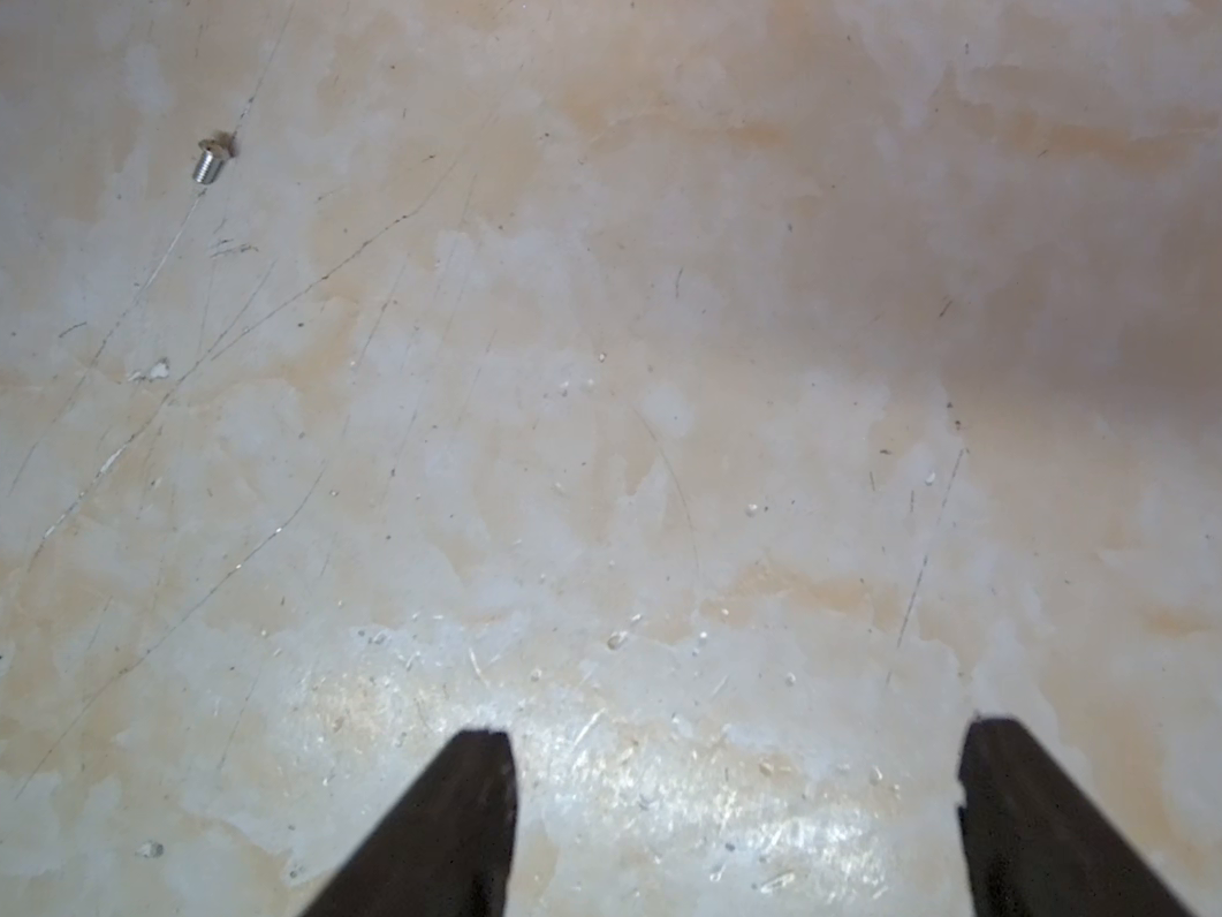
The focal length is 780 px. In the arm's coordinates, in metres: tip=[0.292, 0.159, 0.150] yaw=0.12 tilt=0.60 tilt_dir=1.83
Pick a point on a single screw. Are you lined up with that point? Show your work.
Single screw: pixel (215, 158)
Spot straight below the gripper: (772, 594)
Error right in the image ≈ -0.186 m
Error up in the image ≈ 0.129 m
Image right, in the arm's axes = (cos(yaw), sin(yaw)) = (cos(0.12), sin(0.12)) = (0.993, 0.120)
Image up, in the arm's axes = (-sin(yaw), cos(yaw)) = (-0.120, 0.993)
Move = error right · image right + error up · image up = -0.186 · (0.993, 0.120) + 0.129 · (-0.120, 0.993) = (-0.200, 0.106) m
Target = tip + move = (0.292, 0.159) + (-0.200, 0.106) = (0.092, 0.265) m
Length of the move = √((-0.200)² + 0.106²) = 0.226 m
Lined up (within 0.02 m)? 0.226 ≥ 0.02, so no
